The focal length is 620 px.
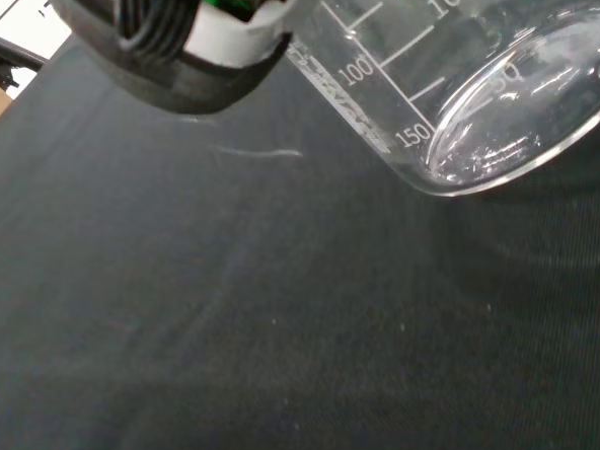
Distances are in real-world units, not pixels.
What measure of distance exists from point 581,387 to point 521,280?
0.027 m

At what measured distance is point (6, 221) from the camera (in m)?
0.377

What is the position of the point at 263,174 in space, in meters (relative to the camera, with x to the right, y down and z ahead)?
(-0.013, -0.018, 0.223)

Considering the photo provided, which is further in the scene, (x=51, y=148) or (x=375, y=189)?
(x=51, y=148)

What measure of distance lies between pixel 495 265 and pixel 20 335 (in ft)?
0.674

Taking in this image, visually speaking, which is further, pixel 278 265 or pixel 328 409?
pixel 278 265

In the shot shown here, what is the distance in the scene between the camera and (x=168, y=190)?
10.37 inches

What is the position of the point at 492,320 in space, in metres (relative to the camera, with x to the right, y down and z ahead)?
(0.039, 0.019, 0.126)

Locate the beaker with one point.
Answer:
(464, 88)

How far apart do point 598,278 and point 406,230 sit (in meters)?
0.051

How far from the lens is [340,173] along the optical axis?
0.193 m

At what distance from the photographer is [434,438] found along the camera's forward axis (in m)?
0.117

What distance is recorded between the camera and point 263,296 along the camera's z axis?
177 mm

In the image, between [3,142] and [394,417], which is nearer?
[394,417]

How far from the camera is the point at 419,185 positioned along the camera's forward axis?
16.4cm

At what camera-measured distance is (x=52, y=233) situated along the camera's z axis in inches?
12.43

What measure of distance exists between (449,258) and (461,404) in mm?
36

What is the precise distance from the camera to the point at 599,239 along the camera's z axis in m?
0.123
